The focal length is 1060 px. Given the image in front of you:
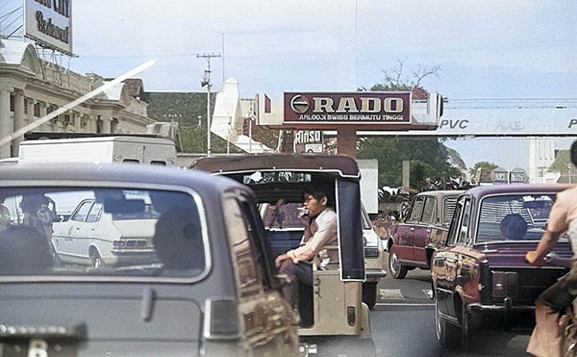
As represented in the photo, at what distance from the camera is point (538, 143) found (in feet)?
168

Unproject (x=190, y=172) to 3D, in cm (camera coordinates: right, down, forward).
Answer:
(-44, -3, 483)

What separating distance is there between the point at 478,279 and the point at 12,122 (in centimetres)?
2346

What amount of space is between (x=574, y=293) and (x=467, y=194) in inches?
131

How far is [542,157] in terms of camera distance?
171 ft

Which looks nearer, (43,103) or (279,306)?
(279,306)

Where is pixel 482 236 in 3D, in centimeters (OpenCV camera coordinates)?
(180, 54, 991)

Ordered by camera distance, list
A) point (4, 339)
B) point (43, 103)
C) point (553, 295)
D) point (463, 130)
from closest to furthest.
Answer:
point (4, 339), point (553, 295), point (43, 103), point (463, 130)

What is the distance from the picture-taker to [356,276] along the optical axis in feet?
27.3

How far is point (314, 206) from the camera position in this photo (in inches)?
357

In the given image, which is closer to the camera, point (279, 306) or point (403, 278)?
point (279, 306)

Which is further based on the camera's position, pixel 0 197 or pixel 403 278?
pixel 403 278

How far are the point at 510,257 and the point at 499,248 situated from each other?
33cm

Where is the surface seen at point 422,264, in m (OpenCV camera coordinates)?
(2.25, 1.44, 17.88)

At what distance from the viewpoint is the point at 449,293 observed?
10.2m

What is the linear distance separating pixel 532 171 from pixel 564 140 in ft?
8.85

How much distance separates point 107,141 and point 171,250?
12656 millimetres

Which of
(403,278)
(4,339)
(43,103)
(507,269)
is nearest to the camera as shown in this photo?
(4,339)

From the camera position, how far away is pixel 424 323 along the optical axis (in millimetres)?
13203

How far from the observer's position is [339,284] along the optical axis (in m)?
8.30

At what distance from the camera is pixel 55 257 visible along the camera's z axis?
197 inches

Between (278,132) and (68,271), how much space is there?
44.6 meters

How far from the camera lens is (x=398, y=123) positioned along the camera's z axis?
35.3 m
